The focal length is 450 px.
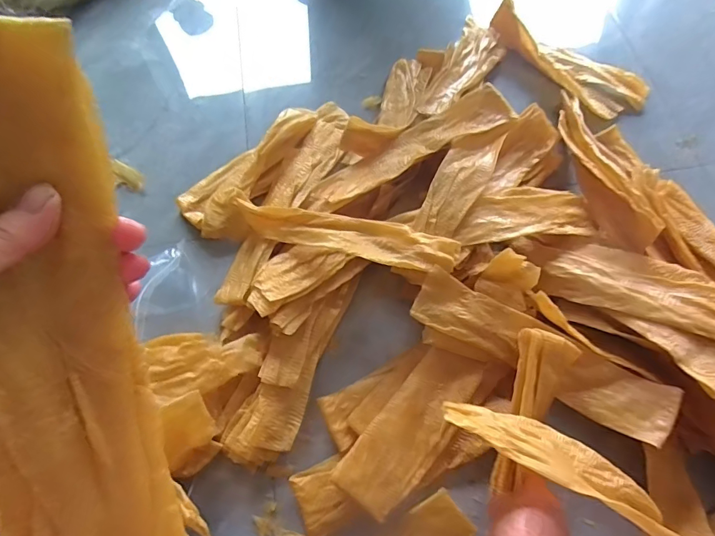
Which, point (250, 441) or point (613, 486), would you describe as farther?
point (250, 441)

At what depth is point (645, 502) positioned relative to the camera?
483 millimetres

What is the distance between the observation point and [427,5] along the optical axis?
1038 millimetres

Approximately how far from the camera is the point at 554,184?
2.629 ft

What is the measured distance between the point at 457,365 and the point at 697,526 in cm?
33.3

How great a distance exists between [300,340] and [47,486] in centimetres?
41.8

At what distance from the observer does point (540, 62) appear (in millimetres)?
864

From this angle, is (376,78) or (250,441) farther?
(376,78)

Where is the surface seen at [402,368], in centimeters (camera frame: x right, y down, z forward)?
(6.4, 14.2, 63.5)

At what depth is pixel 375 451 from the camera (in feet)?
1.878

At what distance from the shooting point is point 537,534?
0.442 metres

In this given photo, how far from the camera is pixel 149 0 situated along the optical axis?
1041 millimetres

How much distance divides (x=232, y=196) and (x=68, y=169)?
1.593ft

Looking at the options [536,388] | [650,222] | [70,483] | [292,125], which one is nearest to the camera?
[70,483]

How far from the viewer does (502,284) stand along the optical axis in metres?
0.634

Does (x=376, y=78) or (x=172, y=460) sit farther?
(x=376, y=78)

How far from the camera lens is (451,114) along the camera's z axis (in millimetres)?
722

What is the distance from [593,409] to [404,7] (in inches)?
35.94

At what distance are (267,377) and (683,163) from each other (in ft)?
2.663

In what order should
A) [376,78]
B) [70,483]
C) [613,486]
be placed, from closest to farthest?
[70,483] → [613,486] → [376,78]

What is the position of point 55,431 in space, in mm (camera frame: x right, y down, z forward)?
(-147, 80, 218)

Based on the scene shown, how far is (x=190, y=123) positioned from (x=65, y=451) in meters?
0.744

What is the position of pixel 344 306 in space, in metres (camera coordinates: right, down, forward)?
(-0.020, 0.059, 0.681)
